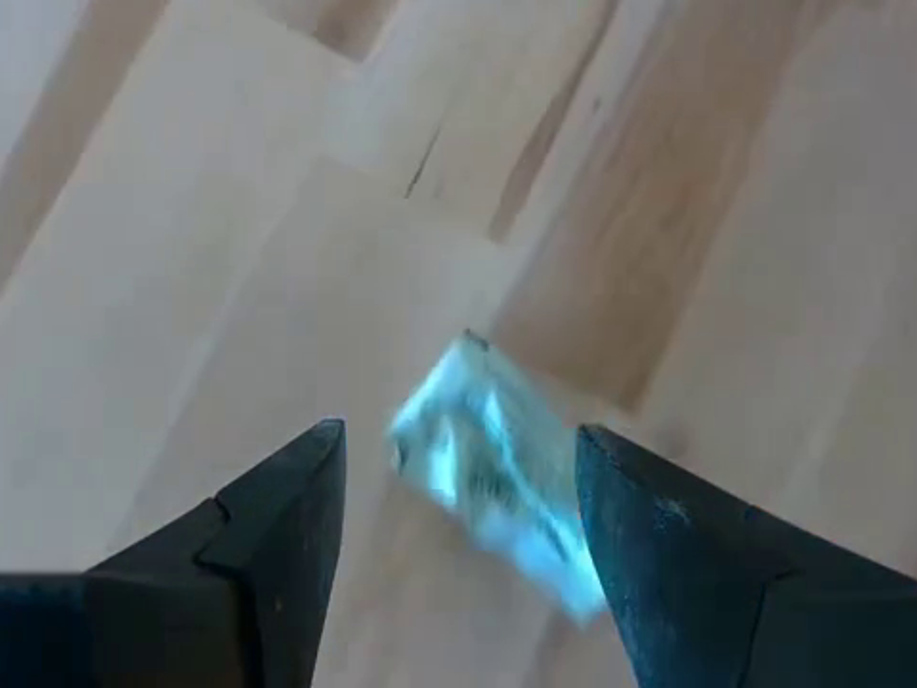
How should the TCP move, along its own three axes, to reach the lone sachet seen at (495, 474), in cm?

0.7cm right, 1.6cm down and 1.9cm forward, gripper frame.

